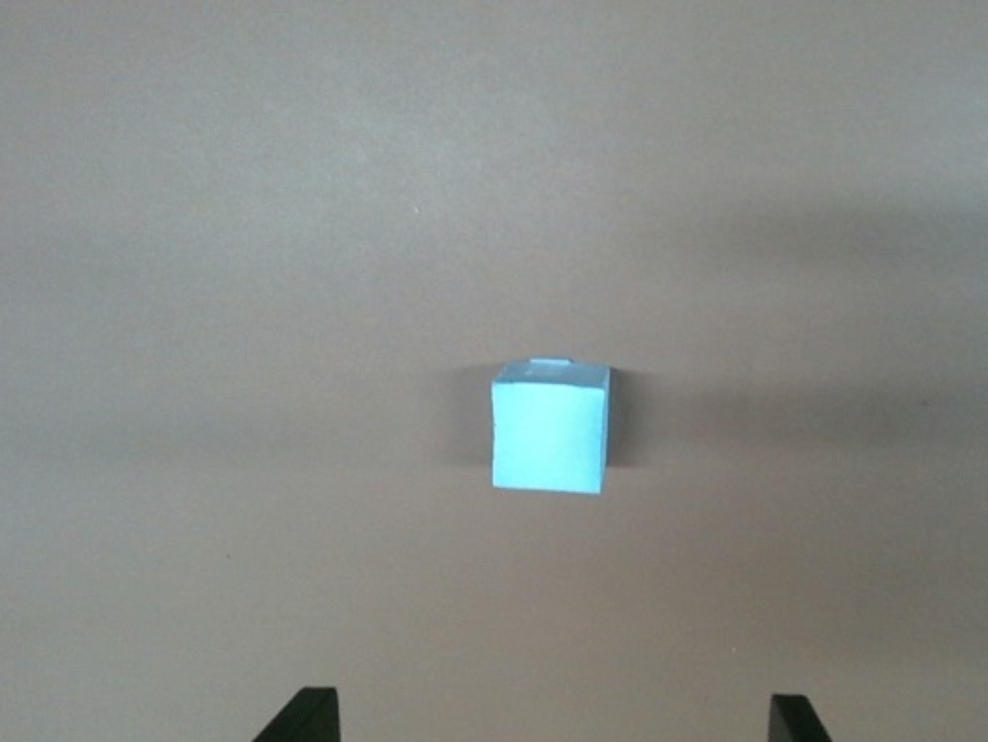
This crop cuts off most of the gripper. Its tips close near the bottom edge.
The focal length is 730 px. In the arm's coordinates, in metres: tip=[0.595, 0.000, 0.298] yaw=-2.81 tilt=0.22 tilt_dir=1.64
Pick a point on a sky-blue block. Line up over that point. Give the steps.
Sky-blue block: pixel (550, 400)
Where the gripper would land: (606, 443)
Offset right in the picture: about -0.029 m
Offset up in the picture: about 0.025 m
Picture right, in the arm's axes = (cos(yaw), sin(yaw)) = (cos(-2.81), sin(-2.81)) = (-0.946, -0.326)
Picture up, in the arm's axes = (-sin(yaw), cos(yaw)) = (0.326, -0.946)
Move = offset right * picture right + offset up * picture up = -0.029 * (-0.946, -0.326) + 0.025 * (0.326, -0.946) = (0.036, -0.014) m
Goal = tip + move = (0.595, 0.000) + (0.036, -0.014) = (0.631, -0.014) m
Length of the move = sqrt(0.036^2 + (-0.014)^2) = 0.039 m
Lined up before the move (within 0.02 m)? 0.039 >= 0.02, so no
